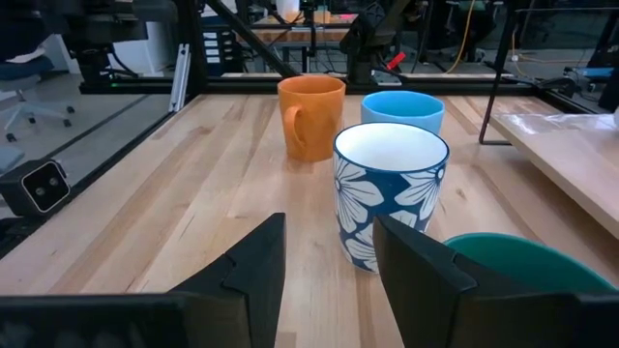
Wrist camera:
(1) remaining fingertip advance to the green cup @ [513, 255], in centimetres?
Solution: 3.4 cm.
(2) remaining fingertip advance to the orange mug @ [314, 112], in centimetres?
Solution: 28.9 cm.
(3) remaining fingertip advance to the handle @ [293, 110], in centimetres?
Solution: 27.4 cm.
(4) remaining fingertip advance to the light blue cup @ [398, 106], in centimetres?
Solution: 29.0 cm.
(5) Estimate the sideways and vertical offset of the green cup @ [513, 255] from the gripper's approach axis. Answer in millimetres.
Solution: 90 mm right, 36 mm down.
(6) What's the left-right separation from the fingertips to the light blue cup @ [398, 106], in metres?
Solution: 0.098 m right.
